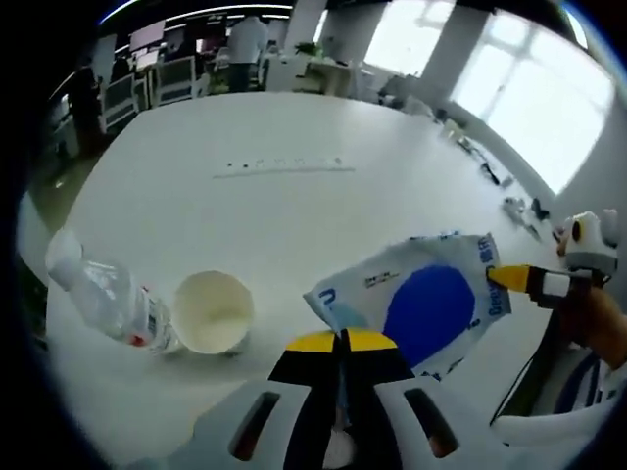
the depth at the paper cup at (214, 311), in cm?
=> about 18.8 centimeters
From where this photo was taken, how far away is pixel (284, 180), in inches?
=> about 14.0 inches
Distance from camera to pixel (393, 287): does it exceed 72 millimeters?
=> yes
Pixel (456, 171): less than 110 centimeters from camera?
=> yes
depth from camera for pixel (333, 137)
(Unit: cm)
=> about 50.7 centimeters
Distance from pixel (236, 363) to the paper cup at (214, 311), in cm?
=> about 6.1 centimeters
